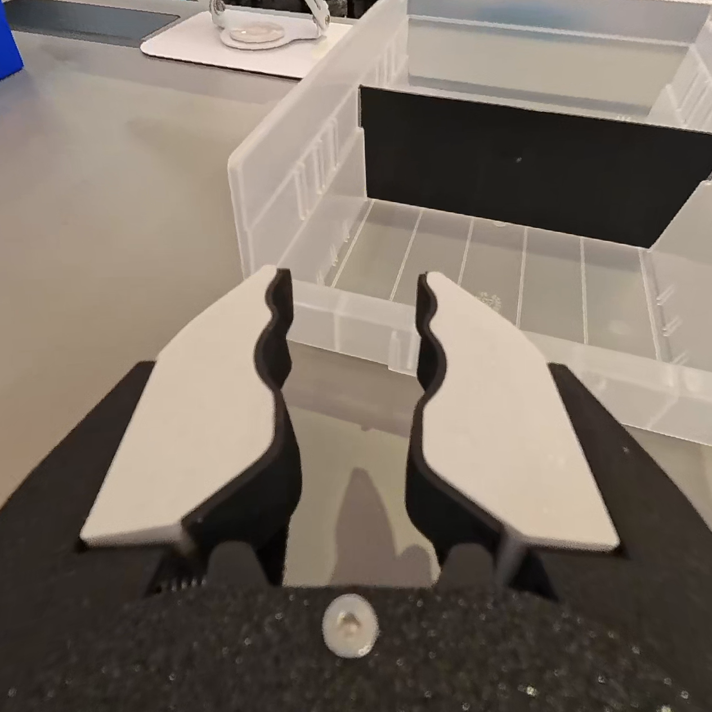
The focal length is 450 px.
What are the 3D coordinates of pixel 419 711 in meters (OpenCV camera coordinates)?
(0.006, 0.033, 0.047)

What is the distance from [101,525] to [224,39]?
571 mm

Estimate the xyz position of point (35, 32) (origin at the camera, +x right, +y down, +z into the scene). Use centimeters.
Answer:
(-38.5, -39.0, 50.8)

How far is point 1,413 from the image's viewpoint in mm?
209

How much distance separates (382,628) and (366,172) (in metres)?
0.282

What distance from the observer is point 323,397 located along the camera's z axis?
0.707 ft

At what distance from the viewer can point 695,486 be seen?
192 millimetres

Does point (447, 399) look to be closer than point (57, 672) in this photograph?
No

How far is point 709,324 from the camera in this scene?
0.675 feet

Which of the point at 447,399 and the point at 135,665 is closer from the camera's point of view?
the point at 135,665

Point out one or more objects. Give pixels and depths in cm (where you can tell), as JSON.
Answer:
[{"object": "black divider", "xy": [535, 170], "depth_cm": 25.7}, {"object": "white stand", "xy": [242, 35], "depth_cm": 47.7}, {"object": "clear plastic bin", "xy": [634, 392]}]

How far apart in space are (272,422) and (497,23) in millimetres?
368

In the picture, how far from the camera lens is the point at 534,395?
0.085 metres

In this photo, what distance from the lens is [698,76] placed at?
270mm

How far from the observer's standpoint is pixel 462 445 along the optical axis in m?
0.077

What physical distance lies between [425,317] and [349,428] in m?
0.098

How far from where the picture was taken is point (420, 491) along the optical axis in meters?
0.075
